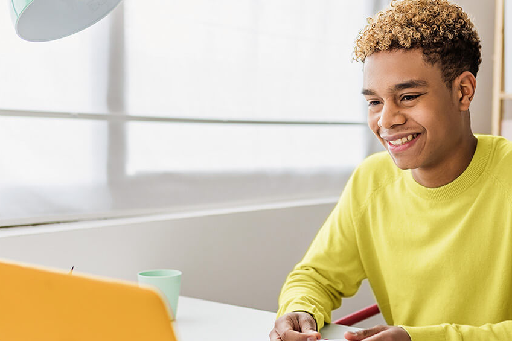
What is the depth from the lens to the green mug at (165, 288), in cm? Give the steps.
Edges: (172, 269), (172, 320)
Physical size parallel to the image plane ≈ 10.7 cm
Apparent size = 320 − 269 = 51 px
Focal length ≈ 650 px
Distance = focal length × physical size ÷ apparent size = 650 × 10.7 ÷ 51 = 136.4 cm
